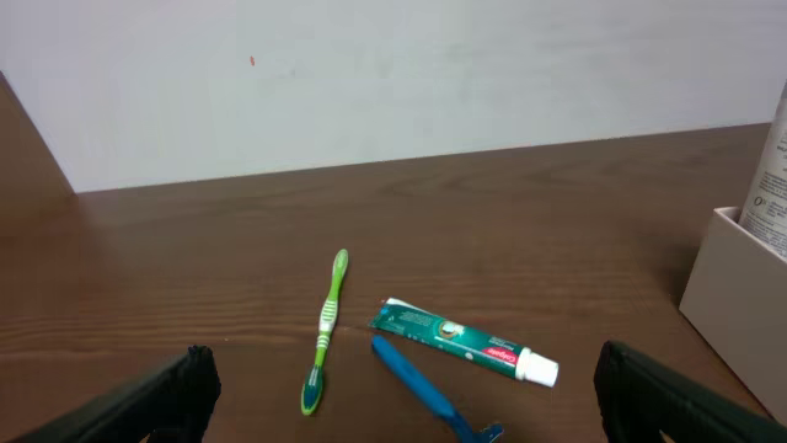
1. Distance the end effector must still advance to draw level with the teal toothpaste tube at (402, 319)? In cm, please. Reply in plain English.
Along the tool axis, the teal toothpaste tube at (402, 319) sits beyond the tool tip by 17.9 cm.
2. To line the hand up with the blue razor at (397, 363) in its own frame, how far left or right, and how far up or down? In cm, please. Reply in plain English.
The in-plane displacement from the gripper axis to the blue razor at (397, 363) amounts to 0.1 cm right and 13.9 cm down.
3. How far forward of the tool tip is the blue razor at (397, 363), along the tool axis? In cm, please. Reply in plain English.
The approach depth from the fingertips to the blue razor at (397, 363) is about 13.6 cm.
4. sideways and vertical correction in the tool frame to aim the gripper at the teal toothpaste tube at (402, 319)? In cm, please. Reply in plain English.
The sideways and vertical offset from the gripper's axis to the teal toothpaste tube at (402, 319) is 0.5 cm right and 13.5 cm down.
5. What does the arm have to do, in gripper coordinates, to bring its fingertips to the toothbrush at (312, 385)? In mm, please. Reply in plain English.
The fingertips will meet the toothbrush at (312, 385) after a gripper-frame move of 57 mm left, 150 mm down and 126 mm forward.
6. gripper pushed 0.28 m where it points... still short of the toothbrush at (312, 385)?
No
